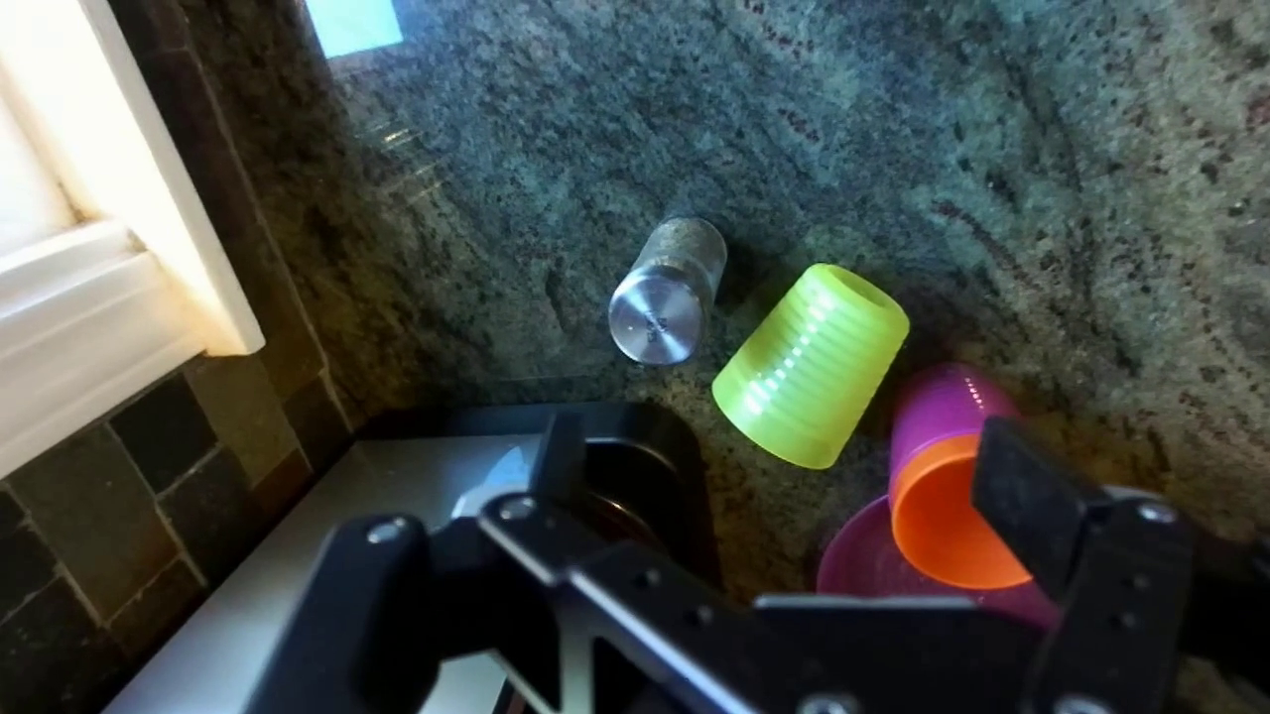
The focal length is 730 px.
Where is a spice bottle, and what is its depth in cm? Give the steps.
Pixel: (674, 283)
Edges: (626, 275), (714, 306)
Apparent size = √((714 - 626)² + (306 - 275)²) = 93 px
Real size ≈ 4.1 cm
Depth = focal length × real size / apparent size = 730 × 4.1 / 93 = 32.2 cm
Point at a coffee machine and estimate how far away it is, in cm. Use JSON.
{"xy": [386, 487], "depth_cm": 41.7}
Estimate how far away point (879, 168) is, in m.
0.361
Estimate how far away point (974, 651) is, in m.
0.087
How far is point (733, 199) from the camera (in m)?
0.384
